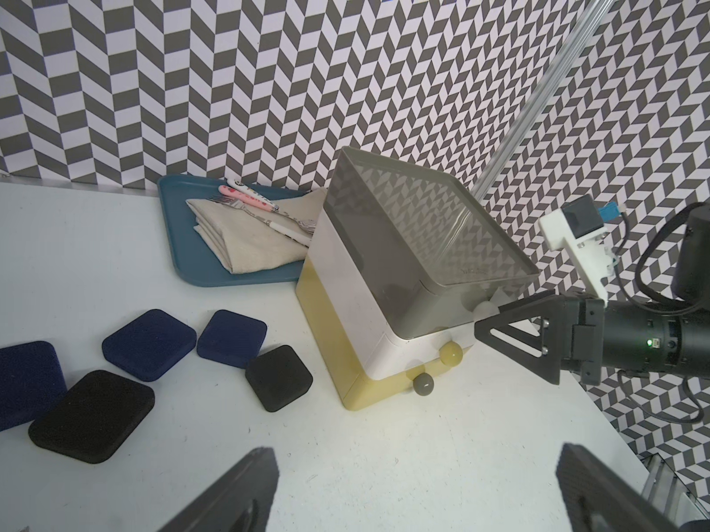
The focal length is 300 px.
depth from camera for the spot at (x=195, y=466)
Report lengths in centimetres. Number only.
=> 28.6
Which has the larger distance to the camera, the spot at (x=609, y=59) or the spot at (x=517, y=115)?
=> spot at (x=517, y=115)
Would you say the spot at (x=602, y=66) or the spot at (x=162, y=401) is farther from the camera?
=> spot at (x=602, y=66)
